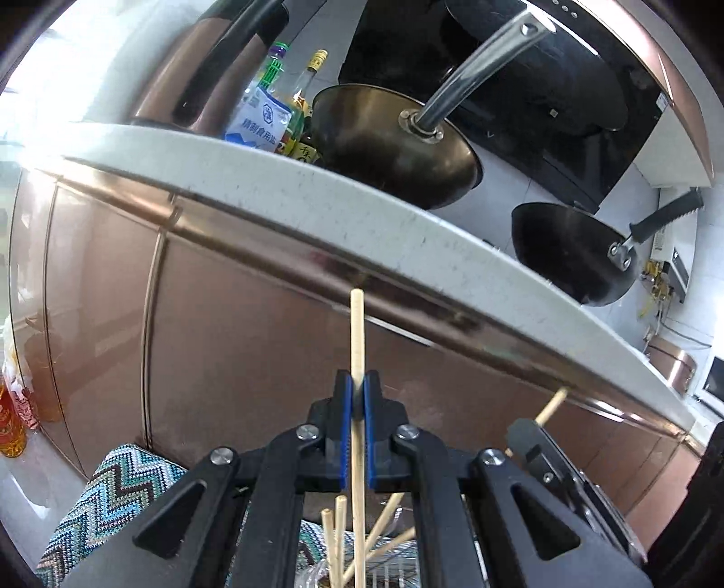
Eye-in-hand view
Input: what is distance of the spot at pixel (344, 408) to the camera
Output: 0.093 meters
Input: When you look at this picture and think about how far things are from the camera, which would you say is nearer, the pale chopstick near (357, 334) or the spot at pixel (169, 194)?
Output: The pale chopstick near (357, 334)
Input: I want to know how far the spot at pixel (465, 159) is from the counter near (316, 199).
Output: 0.294 meters
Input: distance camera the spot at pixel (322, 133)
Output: 0.379 meters
